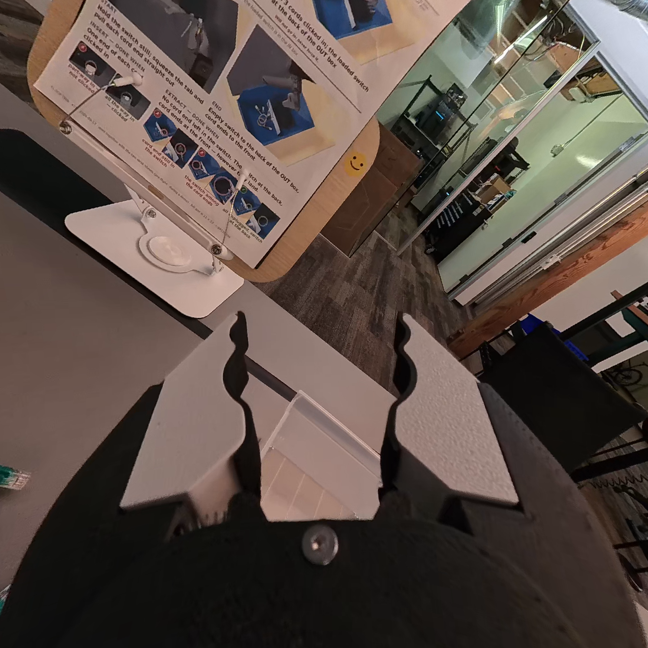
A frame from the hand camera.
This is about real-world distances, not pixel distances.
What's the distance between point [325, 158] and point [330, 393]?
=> 35.4 centimetres
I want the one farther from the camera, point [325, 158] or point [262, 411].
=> point [262, 411]
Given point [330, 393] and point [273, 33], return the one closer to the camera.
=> point [273, 33]
